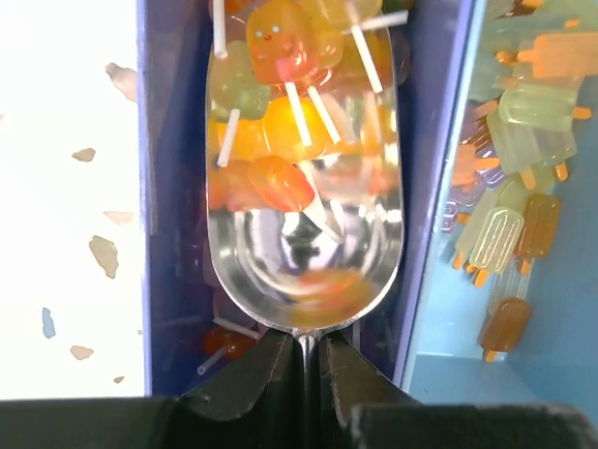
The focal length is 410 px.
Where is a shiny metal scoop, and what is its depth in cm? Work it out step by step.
Location: (269, 253)
Edge pixels: (208, 219), (401, 207)
Apparent size = sqrt((401 - 208)^2 + (219 - 207)^2) = 193 px
True size: about 5.8 cm
Depth = focal length * true size / apparent size = 410 * 5.8 / 193 = 12.3 cm
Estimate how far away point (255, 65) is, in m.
0.12
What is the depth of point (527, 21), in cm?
14.5
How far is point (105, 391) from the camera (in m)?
0.20
